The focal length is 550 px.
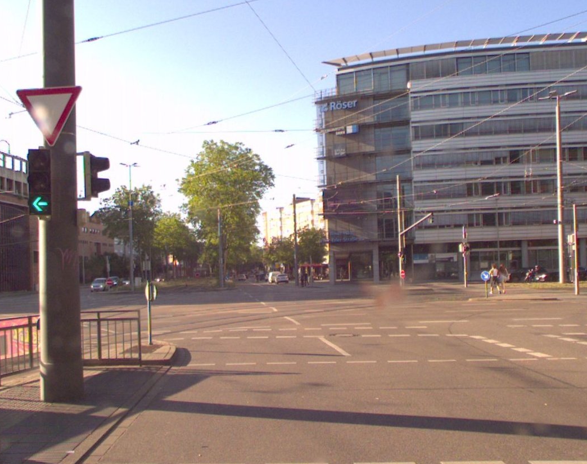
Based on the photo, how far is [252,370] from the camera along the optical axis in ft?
28.2

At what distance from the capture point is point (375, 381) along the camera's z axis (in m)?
7.65

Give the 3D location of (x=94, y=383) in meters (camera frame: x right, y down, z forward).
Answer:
(-2.91, 2.17, 7.64)

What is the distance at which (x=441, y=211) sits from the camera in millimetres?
60506

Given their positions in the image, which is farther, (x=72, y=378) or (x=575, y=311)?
(x=575, y=311)

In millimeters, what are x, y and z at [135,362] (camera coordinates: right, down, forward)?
(-2797, 2269, 9317)

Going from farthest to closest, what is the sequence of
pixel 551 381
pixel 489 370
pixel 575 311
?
pixel 575 311 > pixel 489 370 > pixel 551 381

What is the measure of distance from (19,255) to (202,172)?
102ft

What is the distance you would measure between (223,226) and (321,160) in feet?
46.9

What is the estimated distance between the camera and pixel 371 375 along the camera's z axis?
26.5ft

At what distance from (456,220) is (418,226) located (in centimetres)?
394

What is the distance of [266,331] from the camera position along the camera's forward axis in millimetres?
14661

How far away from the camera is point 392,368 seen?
28.6ft

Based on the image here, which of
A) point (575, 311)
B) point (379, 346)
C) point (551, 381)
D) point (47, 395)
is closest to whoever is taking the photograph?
point (47, 395)

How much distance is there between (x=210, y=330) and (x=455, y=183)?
49843 mm

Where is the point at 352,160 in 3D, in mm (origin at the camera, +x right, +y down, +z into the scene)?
(6608, -8112, 64322)

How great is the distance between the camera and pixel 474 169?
60.3 meters

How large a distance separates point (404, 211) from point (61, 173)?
5778 centimetres

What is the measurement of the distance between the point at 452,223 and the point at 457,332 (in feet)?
158

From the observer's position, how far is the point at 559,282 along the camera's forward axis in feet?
139

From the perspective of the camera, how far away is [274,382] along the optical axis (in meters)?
7.70

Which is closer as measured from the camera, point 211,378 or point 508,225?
point 211,378

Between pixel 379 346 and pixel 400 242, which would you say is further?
pixel 400 242
